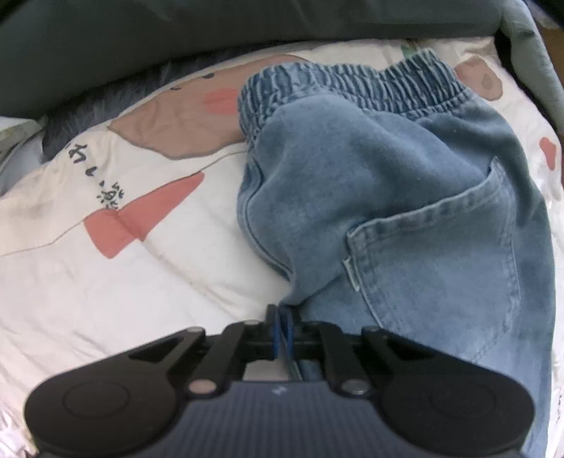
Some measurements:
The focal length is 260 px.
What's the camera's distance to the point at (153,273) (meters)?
0.15m
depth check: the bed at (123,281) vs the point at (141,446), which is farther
The bed at (123,281)
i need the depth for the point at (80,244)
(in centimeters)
15cm
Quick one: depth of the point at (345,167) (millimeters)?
125mm
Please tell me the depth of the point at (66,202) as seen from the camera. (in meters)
0.16m
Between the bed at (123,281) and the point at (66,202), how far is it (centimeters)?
9cm
